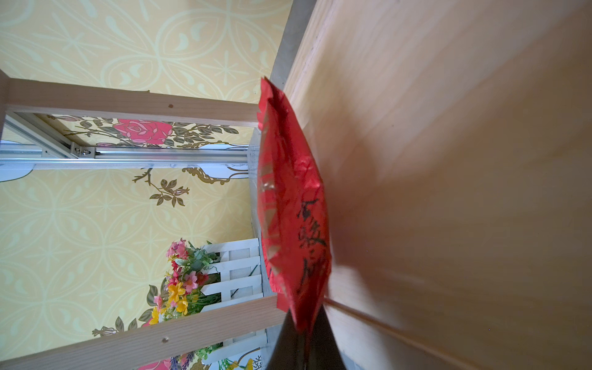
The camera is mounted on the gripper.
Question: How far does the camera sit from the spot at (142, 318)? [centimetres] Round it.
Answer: 49 cm.

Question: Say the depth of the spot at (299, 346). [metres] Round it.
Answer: 0.07 m.

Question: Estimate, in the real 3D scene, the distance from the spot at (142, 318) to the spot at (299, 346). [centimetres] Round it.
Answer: 62 cm.

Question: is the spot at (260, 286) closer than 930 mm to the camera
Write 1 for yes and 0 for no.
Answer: 1

